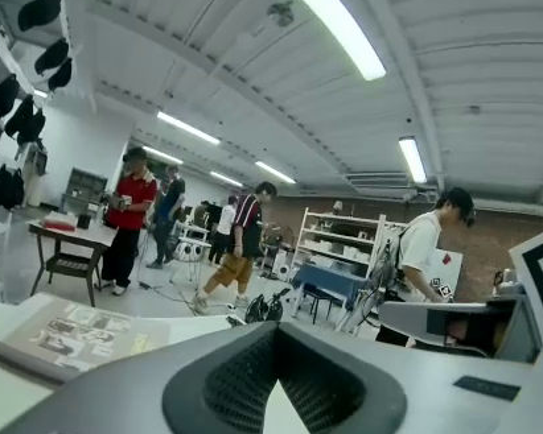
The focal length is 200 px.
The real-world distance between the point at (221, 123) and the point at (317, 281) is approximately 338.3 cm.
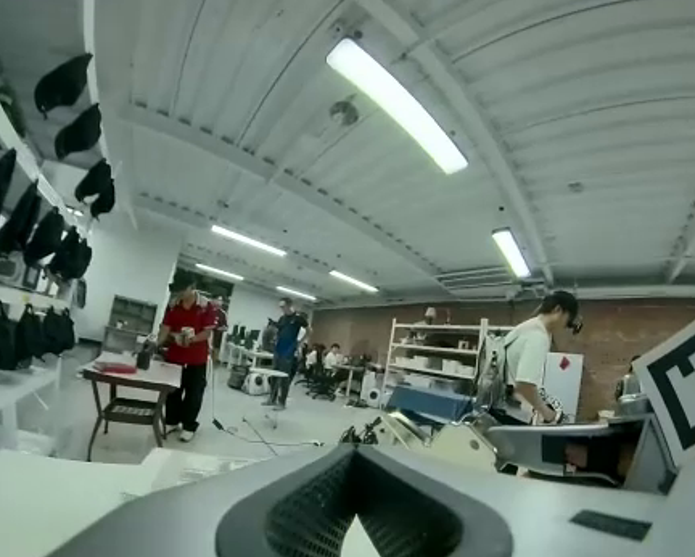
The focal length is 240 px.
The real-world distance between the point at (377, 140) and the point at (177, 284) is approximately 213.9 cm.
